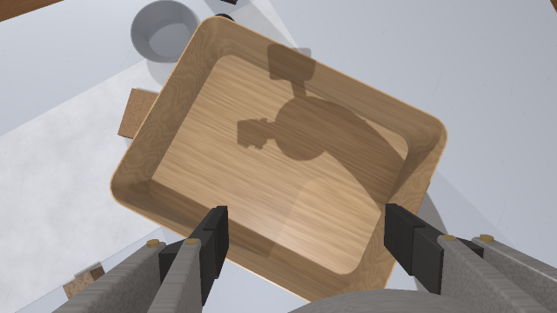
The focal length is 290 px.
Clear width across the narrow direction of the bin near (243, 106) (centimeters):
26
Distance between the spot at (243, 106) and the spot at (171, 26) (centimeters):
18
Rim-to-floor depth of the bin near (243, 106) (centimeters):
10
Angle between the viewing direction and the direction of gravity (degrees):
7
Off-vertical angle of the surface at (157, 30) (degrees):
90
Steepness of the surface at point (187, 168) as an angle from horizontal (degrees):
0
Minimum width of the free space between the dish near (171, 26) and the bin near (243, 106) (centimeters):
3
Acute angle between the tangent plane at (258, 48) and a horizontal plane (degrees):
90
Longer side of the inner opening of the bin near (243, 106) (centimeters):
34
